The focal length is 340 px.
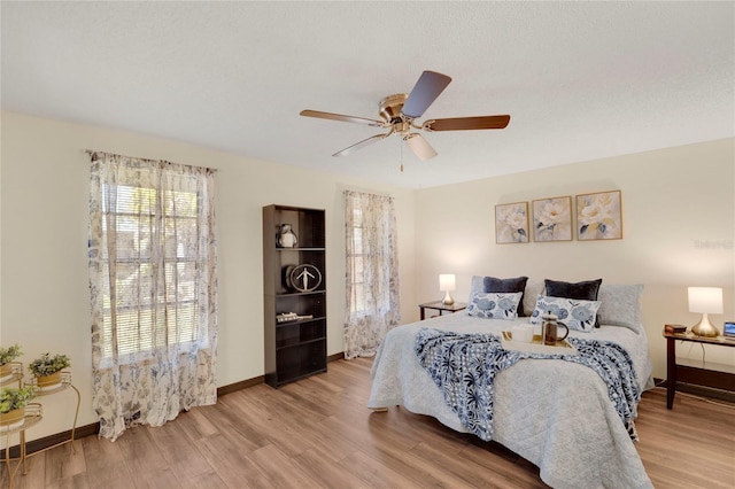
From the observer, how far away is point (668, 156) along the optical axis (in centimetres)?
348

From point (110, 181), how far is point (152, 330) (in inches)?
50.1

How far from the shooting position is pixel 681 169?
135 inches

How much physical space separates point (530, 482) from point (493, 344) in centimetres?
85

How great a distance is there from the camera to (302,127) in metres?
2.81

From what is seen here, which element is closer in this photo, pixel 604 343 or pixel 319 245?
pixel 604 343

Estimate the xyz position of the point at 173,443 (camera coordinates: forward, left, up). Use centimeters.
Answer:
(257, 145, -149)

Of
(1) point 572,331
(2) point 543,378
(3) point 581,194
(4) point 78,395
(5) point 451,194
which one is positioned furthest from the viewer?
(5) point 451,194

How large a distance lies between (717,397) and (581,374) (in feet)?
7.24

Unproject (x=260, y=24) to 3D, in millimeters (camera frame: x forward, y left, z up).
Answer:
(1559, 488, 999)

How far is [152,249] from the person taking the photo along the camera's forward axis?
2.96 m

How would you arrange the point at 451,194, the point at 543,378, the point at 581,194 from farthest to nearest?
the point at 451,194 → the point at 581,194 → the point at 543,378

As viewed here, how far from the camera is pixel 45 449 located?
248 cm

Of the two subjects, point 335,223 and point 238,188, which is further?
point 335,223

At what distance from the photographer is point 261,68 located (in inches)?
75.6

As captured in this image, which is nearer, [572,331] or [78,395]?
[78,395]

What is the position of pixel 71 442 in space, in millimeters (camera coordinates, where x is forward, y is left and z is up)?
(2551, 2198, -1473)

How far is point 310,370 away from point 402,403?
58.8 inches

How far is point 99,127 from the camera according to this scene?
2.78 meters

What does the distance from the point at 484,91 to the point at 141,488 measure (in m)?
3.26

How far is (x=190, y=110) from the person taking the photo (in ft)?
8.13

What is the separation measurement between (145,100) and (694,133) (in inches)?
177

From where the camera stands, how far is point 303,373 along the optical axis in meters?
3.92
